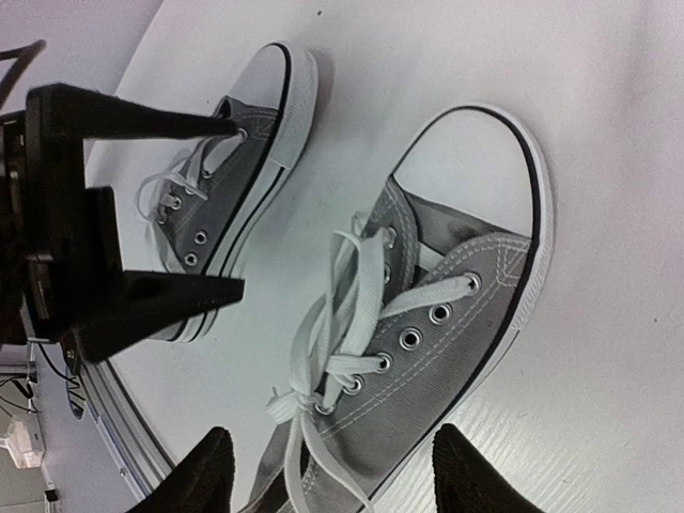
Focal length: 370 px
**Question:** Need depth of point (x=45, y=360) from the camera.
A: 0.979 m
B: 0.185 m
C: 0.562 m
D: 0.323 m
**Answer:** C: 0.562 m

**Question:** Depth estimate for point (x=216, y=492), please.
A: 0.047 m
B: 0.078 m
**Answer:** B: 0.078 m

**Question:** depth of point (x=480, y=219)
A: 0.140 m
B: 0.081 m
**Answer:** A: 0.140 m

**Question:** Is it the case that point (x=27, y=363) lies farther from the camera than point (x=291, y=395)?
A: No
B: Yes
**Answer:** B: Yes

